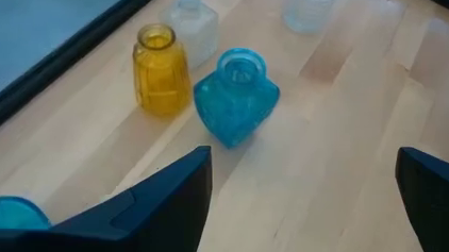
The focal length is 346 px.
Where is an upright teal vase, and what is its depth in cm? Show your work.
Location: (237, 97)
Edge pixels: (213, 71), (262, 121)
Span in the image = √((262 - 213)² + (121 - 71)²) = 70 px
Physical span ≈ 7.3 cm
Distance from the camera = focal length × physical span / span in the image = 346 × 7.3 / 70 = 36.1 cm
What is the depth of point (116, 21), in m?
0.466
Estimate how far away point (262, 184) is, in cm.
39.8
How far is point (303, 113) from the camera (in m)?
0.459
